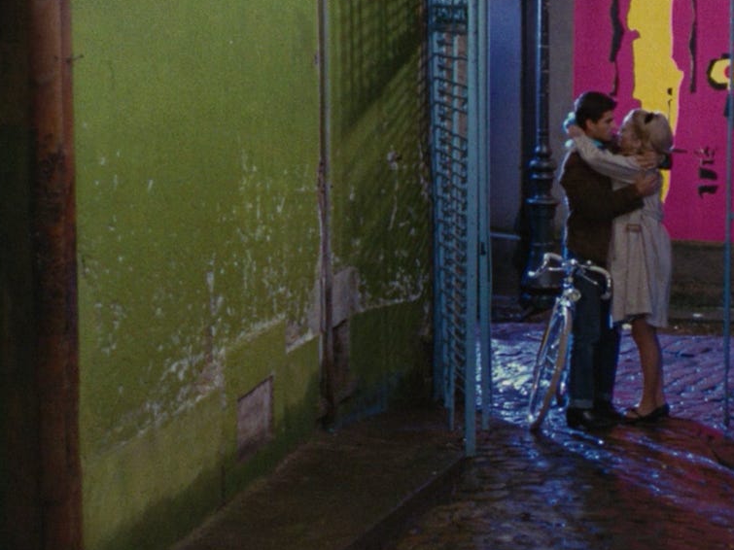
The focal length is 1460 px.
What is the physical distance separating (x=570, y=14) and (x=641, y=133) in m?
5.05

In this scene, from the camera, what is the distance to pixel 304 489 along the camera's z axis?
6843mm

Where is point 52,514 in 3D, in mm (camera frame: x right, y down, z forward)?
(-1087, 828, 5117)

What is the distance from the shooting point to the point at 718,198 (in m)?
12.9

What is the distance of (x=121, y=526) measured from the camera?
5.50 meters

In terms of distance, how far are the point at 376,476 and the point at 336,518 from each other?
708 millimetres

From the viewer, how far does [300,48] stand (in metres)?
7.33

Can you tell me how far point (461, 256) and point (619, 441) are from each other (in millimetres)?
1423

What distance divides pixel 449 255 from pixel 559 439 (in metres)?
1.31

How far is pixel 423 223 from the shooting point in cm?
903

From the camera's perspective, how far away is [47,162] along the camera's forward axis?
4.97 metres

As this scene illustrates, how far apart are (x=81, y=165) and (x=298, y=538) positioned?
1.91 m

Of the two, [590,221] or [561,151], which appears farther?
[561,151]

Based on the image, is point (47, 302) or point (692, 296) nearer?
point (47, 302)

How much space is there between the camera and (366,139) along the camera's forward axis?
8.22m

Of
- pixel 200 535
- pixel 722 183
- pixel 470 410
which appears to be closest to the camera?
pixel 200 535

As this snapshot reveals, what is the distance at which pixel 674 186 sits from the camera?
13.0 m

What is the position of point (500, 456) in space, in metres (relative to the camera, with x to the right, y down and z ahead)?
(0.72, 0.97, 7.87)

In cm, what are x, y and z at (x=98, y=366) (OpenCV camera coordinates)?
(-96, 33, 531)

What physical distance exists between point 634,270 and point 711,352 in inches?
119

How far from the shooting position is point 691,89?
41.9ft

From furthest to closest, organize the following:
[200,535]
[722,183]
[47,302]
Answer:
[722,183]
[200,535]
[47,302]
